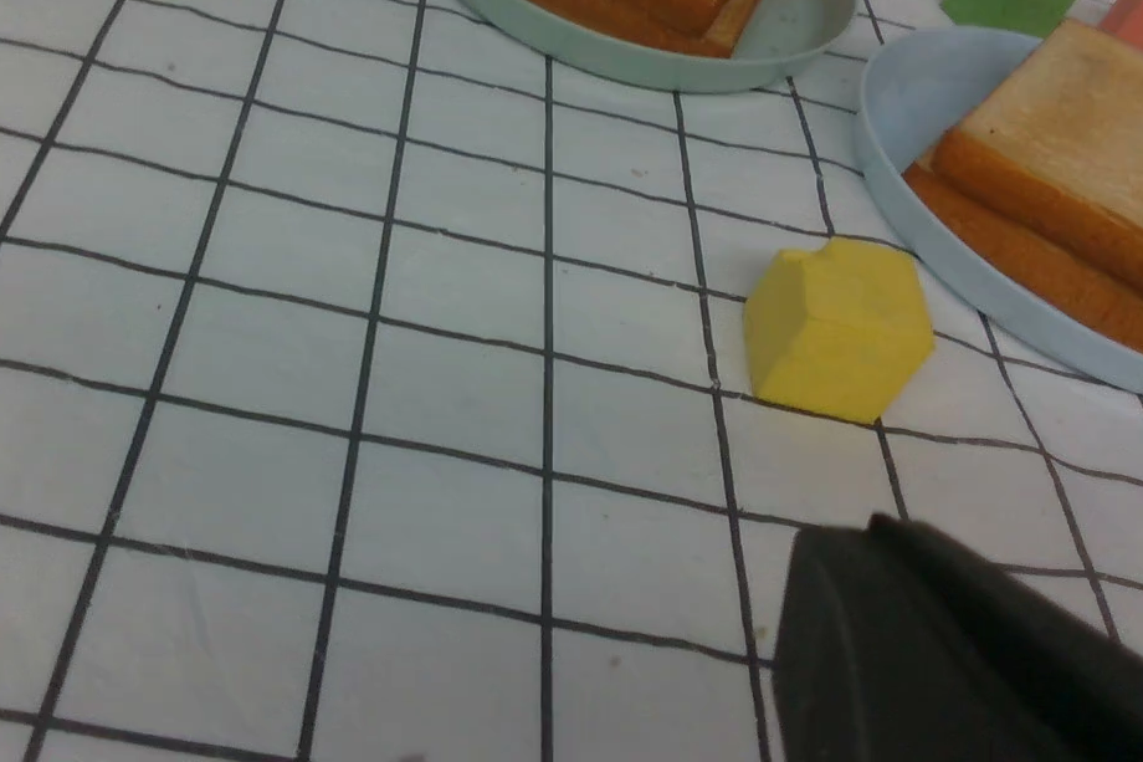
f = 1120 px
How much jaw opening does the yellow block require?
[1] 0.12 m [2] 0.06 m
2
Report the depth value at the yellow block.
[1] 0.30 m [2] 1.73 m [3] 0.54 m [4] 0.97 m
1
